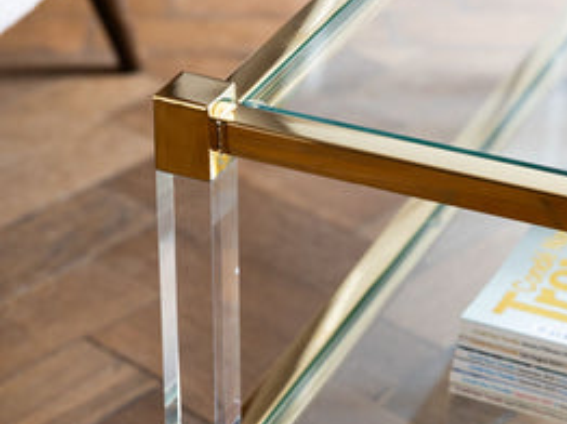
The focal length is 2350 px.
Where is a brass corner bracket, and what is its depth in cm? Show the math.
Position in the image: (187, 126)
Edges: (182, 176), (191, 74)
Apparent size = √((191 − 182)² + (176 − 74)²) = 102 px
True size ≈ 6.5 cm
Depth = focal length × true size / apparent size = 2350 × 6.5 / 102 = 149.8 cm
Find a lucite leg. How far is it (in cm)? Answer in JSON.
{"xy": [200, 396], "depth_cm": 157.5}
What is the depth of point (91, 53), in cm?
247.3
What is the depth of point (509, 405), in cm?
167.2
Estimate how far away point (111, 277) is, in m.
2.087
